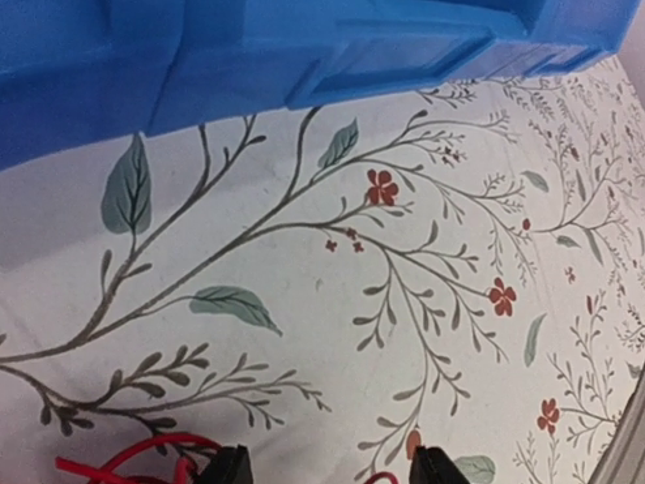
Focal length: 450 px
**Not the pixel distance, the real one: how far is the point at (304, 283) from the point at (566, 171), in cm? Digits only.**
20.5

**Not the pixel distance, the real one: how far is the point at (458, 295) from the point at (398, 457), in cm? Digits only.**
6.6

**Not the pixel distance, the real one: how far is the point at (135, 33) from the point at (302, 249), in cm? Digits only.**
8.7

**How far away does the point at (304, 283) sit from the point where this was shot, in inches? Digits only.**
5.2

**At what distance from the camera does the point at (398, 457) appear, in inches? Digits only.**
5.2

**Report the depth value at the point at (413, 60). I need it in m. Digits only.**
0.132

